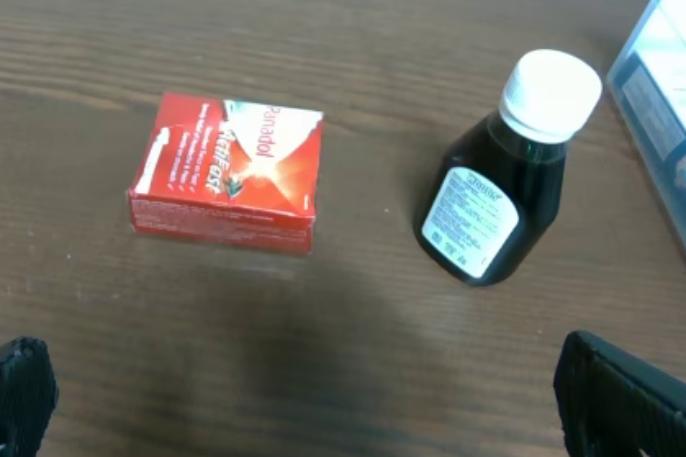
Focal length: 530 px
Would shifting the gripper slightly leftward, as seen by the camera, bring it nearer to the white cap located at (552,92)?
no

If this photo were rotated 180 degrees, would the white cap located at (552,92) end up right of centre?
no

